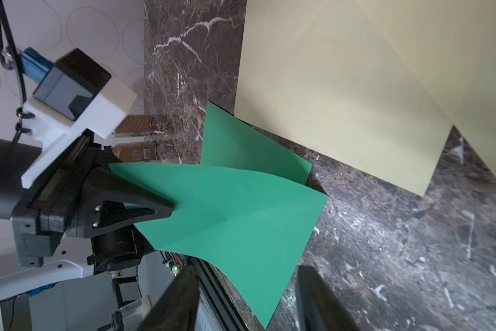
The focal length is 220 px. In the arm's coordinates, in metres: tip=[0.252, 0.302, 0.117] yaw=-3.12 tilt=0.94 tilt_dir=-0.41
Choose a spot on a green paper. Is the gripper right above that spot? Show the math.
Green paper: at (242, 221)
Where the gripper would land: (362, 215)
Gap right in the picture ≈ -0.125 m
Gap up in the picture ≈ -0.042 m
Picture right, in the arm's axes = (cos(yaw), sin(yaw)) = (cos(-3.12), sin(-3.12)) = (-1.000, -0.022)
Picture up, in the arm's axes = (-sin(yaw), cos(yaw)) = (0.022, -1.000)
Move = gap right × picture right + gap up × picture up = -0.125 × (-1.000, -0.022) + (-0.042) × (0.022, -1.000) = (0.124, 0.045) m
Target = tip + move = (0.252, 0.302) + (0.124, 0.045) = (0.376, 0.347) m
Distance to move = √(0.124² + 0.045²) = 0.132 m
Lined up (within 0.02 m)? 0.132 ≥ 0.02, so no
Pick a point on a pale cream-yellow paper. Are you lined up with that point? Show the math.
Pale cream-yellow paper: at (328, 88)
Where the gripper would land: (362, 215)
Gap right in the picture ≈ -0.031 m
Gap up in the picture ≈ 0.088 m
Picture right, in the arm's axes = (cos(yaw), sin(yaw)) = (cos(-3.12), sin(-3.12)) = (-1.000, -0.022)
Picture up, in the arm's axes = (-sin(yaw), cos(yaw)) = (0.022, -1.000)
Move = gap right × picture right + gap up × picture up = -0.031 × (-1.000, -0.022) + 0.088 × (0.022, -1.000) = (0.033, -0.087) m
Target = tip + move = (0.252, 0.302) + (0.033, -0.087) = (0.285, 0.215) m
Distance to move = √(0.033² + (-0.087)²) = 0.093 m
Lined up (within 0.02 m)? 0.093 ≥ 0.02, so no
